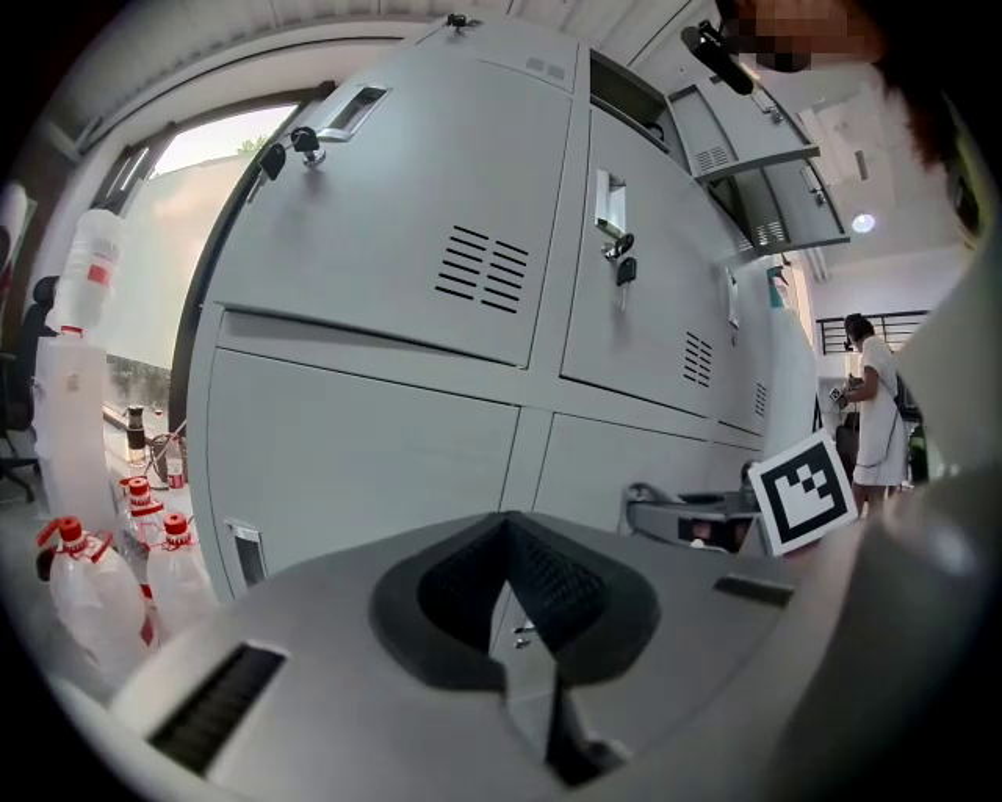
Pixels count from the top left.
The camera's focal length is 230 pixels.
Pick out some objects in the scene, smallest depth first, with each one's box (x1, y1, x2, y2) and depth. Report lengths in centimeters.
1. gray metal locker: [534, 415, 711, 531], 21.1 cm
2. gray metal locker: [562, 108, 733, 417], 23.7 cm

